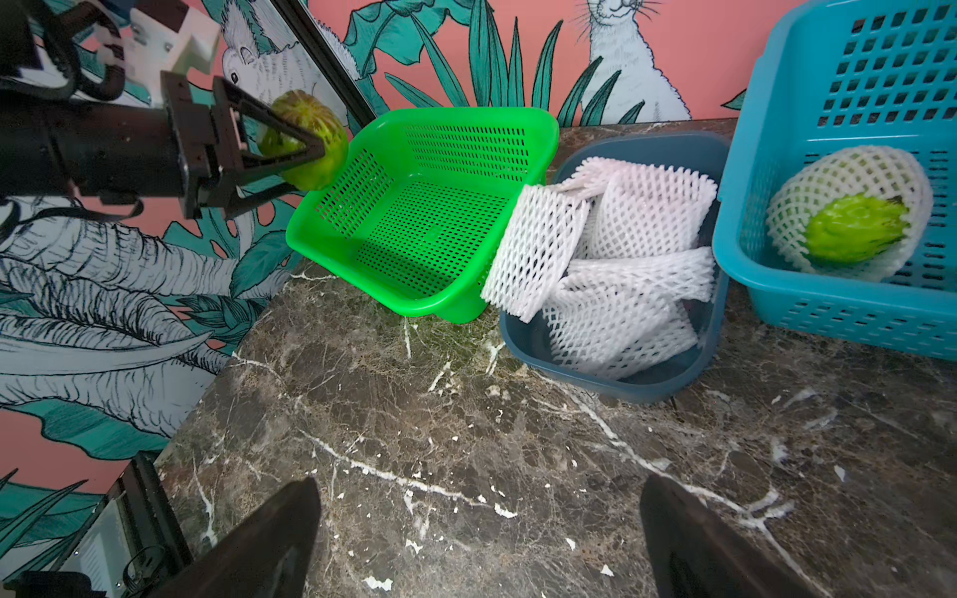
End effector frame, image vertical: up or down toward the fruit at pixel [859, 225]?
1: up
2: down
1
What direction, left or right, puts the gripper in line with the fruit at pixel [859, 225]?
1: left
2: right
2
teleop check: sideways distance from claw to the blue basket at pixel [855, 69]?
1: left 31.0 centimeters
2: right 31.0 centimeters
2
How far must the end effector move forward until its tips are level with the blue basket at pixel [855, 69]?
1: 26.7 centimeters
2: 54.1 centimeters
1
Advance the TCP 36 centimeters along its approach direction: would it remain short of the fruit at pixel [859, 225]?
1: Yes
2: No
2
